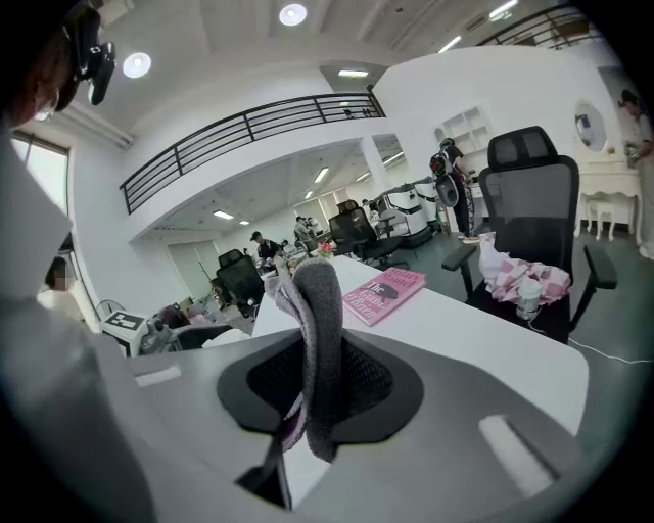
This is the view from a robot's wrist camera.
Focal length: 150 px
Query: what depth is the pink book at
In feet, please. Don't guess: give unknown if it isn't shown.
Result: The pink book sits 1.5 ft from the camera.
